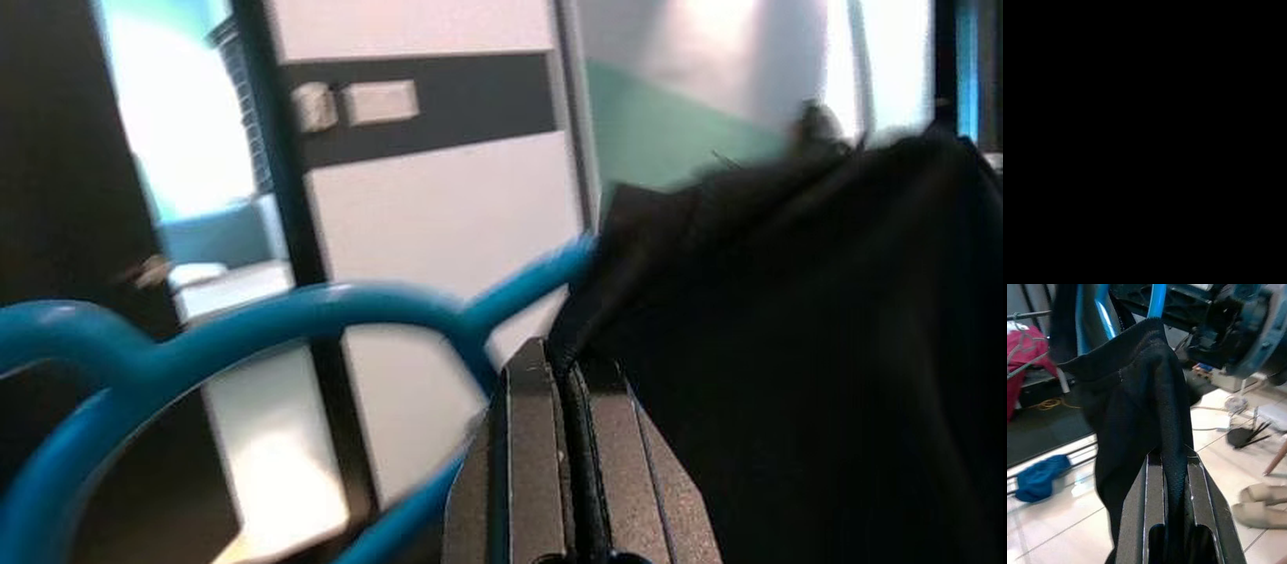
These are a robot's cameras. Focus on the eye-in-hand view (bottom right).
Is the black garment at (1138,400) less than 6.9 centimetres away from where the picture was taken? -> No
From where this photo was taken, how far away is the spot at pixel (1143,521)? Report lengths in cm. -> 6.5
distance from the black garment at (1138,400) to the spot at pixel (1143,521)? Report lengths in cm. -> 7.4
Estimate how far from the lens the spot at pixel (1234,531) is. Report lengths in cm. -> 6.5
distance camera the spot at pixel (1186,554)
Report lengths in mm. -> 71
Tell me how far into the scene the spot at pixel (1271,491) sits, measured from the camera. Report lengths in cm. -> 110.9
